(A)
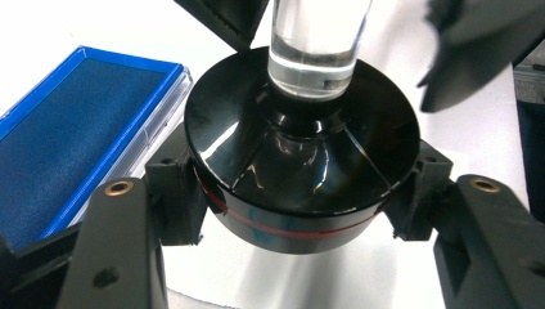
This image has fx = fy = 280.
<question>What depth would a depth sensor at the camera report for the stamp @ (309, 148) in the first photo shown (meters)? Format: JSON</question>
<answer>{"answer_m": 0.058}</answer>
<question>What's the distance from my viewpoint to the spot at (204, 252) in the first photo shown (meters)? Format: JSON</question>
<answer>{"answer_m": 0.127}</answer>
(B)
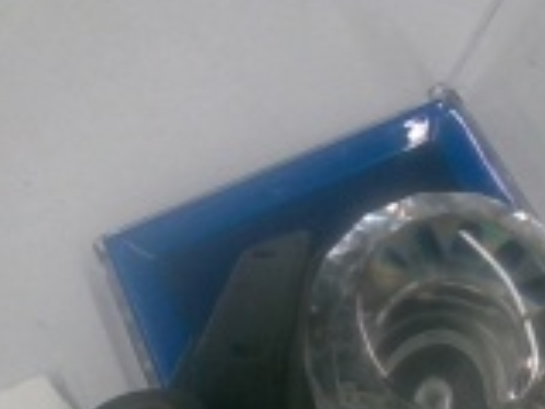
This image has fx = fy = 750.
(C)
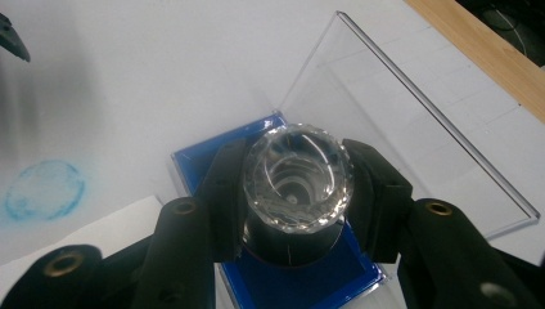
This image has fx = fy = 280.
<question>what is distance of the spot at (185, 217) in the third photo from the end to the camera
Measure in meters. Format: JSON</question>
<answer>{"answer_m": 0.073}</answer>
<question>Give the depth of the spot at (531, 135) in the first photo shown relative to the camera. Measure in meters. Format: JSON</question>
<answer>{"answer_m": 0.228}</answer>
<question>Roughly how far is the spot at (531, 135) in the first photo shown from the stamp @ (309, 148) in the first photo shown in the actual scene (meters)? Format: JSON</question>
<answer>{"answer_m": 0.266}</answer>
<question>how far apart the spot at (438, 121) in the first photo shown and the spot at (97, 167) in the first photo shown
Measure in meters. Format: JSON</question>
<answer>{"answer_m": 0.183}</answer>
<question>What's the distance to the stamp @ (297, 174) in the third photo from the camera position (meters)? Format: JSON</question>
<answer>{"answer_m": 0.099}</answer>
